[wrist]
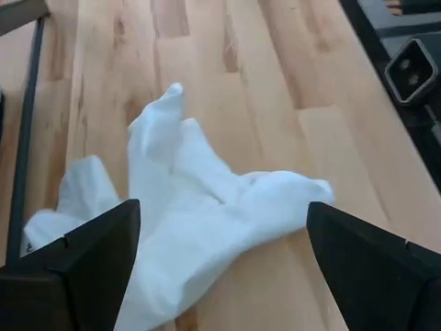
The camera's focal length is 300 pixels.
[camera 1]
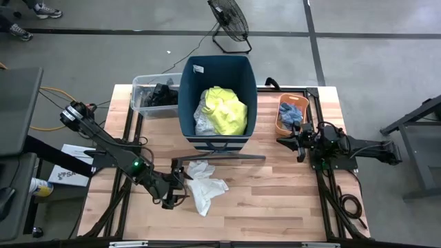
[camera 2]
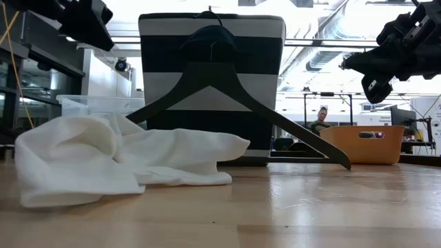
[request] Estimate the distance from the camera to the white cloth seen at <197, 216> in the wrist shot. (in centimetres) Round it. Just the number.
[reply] 22
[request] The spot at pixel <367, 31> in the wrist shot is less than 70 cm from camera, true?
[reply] Yes
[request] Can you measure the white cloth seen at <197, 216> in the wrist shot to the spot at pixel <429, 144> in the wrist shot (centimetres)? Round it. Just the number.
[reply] 22
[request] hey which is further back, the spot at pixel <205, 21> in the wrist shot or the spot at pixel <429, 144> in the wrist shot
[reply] spot at pixel <205, 21> in the wrist shot
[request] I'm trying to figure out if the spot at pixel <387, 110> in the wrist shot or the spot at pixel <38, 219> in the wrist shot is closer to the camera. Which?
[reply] spot at pixel <38, 219> in the wrist shot
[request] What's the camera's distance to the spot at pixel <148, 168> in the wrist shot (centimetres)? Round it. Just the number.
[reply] 23
